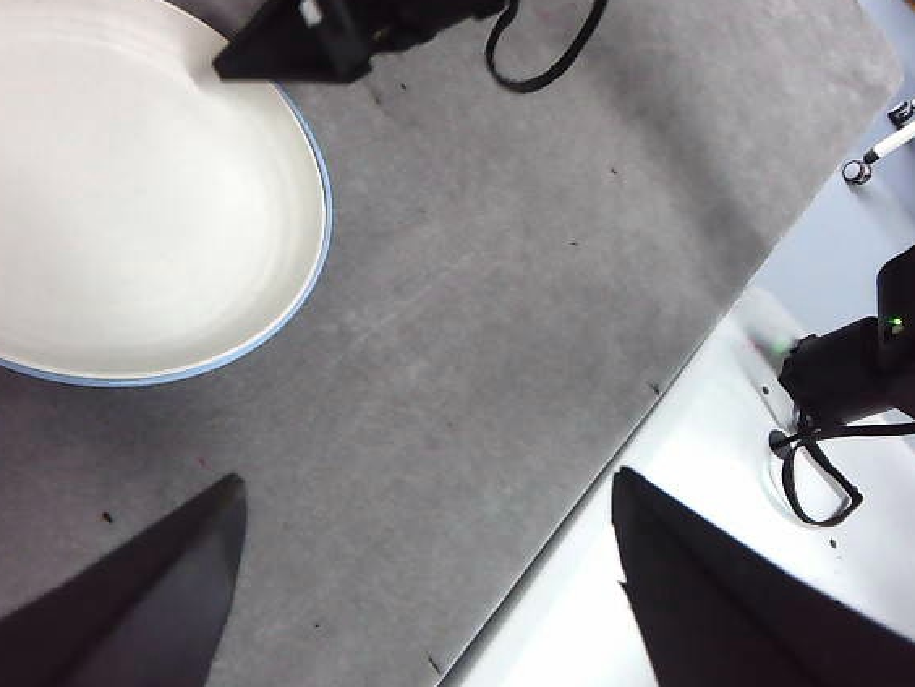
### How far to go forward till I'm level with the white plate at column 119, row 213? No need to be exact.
8 in.

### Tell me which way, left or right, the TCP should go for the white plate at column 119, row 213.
Left.

